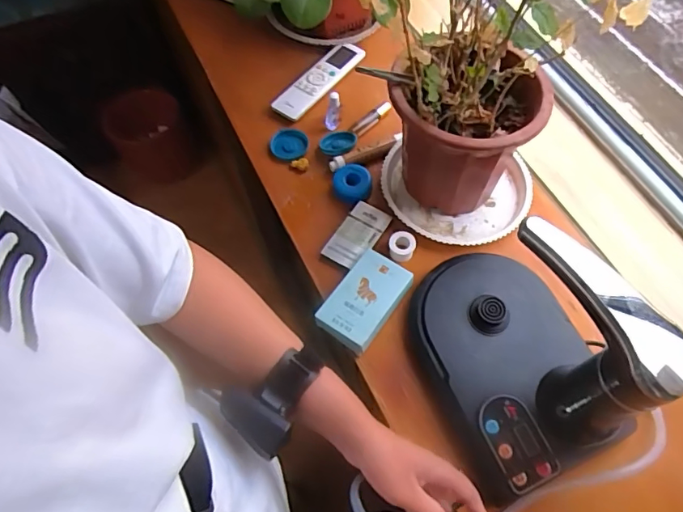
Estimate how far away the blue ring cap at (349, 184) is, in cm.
70.9
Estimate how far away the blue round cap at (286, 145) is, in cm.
74.8
